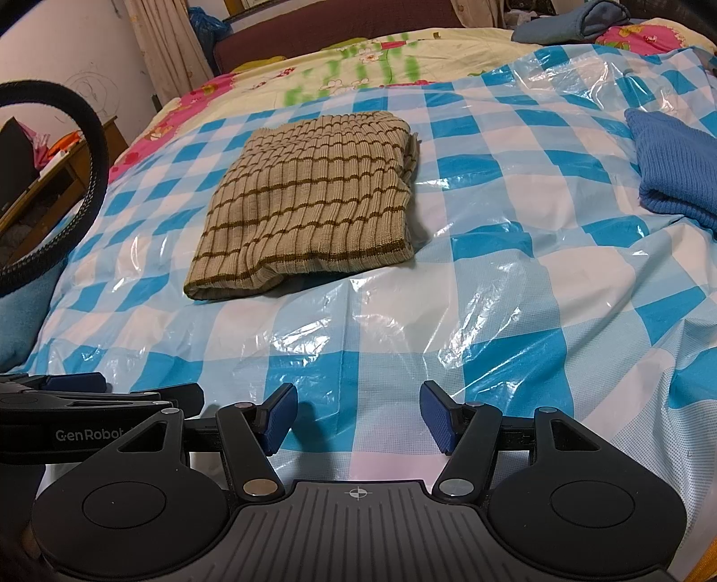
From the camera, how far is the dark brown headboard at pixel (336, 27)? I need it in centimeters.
152.3 centimeters

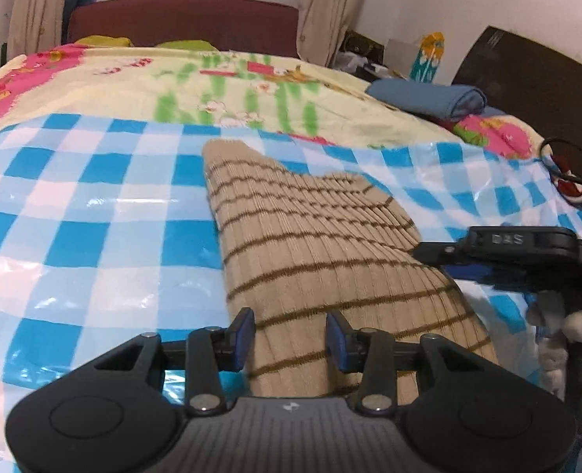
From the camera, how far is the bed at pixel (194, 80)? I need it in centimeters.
48.0 centimeters

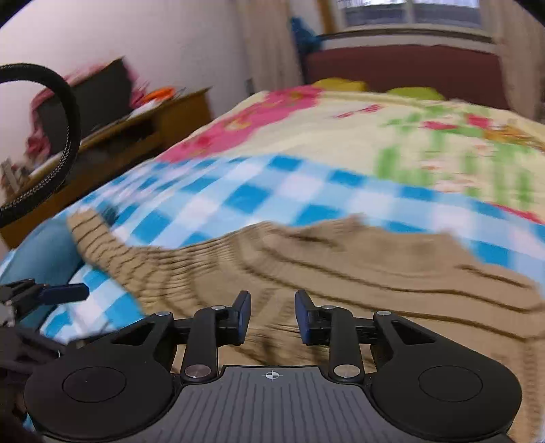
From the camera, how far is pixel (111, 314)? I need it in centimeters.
24.5 centimeters

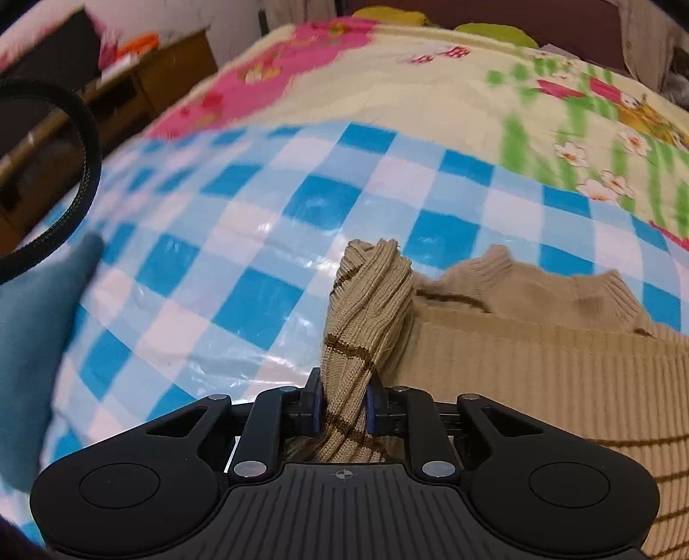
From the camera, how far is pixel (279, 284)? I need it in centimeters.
25.0 centimeters

